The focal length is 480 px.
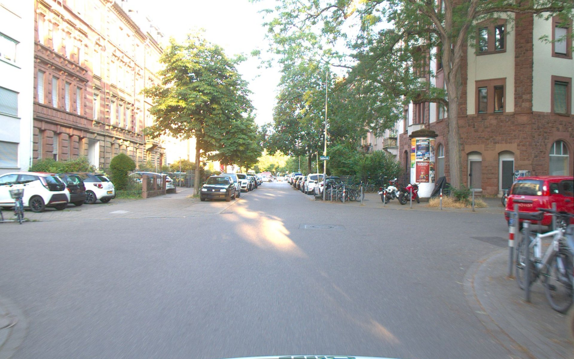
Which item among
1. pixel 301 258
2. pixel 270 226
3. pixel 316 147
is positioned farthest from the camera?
pixel 316 147

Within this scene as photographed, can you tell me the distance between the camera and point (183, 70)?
29463 millimetres

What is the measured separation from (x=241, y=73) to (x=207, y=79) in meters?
2.21

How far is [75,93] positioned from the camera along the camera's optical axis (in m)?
35.2

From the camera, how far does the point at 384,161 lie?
43828mm

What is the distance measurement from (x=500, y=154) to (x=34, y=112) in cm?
2994

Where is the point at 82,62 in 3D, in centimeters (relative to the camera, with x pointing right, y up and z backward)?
(-1589, 823, -3671)

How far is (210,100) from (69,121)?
12399 mm

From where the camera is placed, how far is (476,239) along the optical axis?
11723 mm

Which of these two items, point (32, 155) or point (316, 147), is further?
point (316, 147)

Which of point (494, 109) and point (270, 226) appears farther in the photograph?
point (494, 109)

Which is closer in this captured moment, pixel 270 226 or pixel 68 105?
pixel 270 226

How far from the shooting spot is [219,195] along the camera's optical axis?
27832 millimetres

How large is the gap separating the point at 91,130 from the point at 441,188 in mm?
26598

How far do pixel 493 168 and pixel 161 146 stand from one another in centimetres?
4174

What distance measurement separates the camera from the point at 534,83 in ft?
102

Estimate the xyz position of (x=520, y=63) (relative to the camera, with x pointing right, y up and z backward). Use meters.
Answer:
(14.75, 6.98, -31.19)

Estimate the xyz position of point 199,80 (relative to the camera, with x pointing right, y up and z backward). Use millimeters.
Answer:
(-6241, 6171, -32652)

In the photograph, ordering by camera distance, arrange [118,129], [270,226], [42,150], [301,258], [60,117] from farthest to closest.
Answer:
[118,129]
[60,117]
[42,150]
[270,226]
[301,258]

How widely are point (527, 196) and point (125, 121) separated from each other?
40.4m

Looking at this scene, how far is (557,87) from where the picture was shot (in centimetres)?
3199

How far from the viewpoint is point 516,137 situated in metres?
31.4

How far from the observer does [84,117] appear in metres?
36.7
